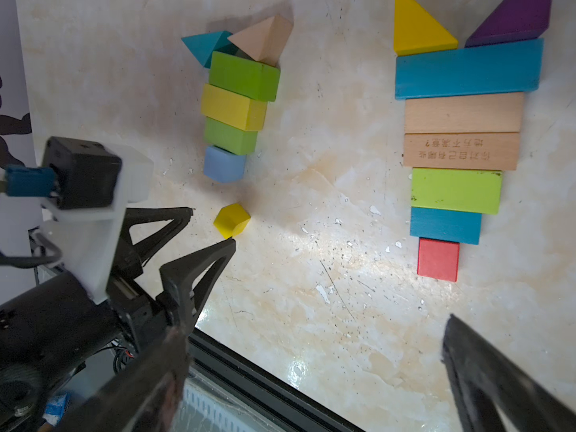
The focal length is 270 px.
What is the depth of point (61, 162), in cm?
15.5
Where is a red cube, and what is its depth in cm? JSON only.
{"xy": [438, 258], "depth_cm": 21.6}
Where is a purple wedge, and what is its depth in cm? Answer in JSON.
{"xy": [515, 13], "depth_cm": 16.0}
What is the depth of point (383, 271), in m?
0.254
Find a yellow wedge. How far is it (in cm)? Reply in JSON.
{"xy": [418, 25], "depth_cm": 18.2}
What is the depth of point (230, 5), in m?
0.274
